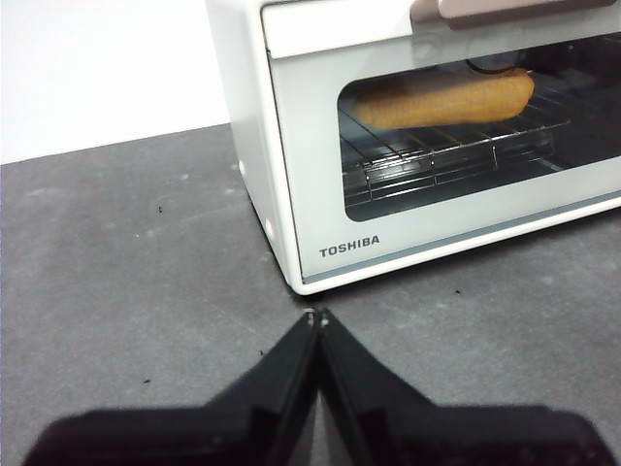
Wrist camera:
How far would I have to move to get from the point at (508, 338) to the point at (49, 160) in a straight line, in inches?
25.0 inches

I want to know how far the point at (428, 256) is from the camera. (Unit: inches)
11.9 inches

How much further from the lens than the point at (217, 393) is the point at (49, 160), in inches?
14.6 inches

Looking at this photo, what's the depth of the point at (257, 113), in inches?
9.3 inches

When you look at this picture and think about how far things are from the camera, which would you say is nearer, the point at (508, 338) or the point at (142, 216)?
the point at (508, 338)

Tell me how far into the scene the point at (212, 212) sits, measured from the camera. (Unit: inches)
17.8 inches

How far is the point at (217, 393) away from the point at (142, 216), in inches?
10.2 inches

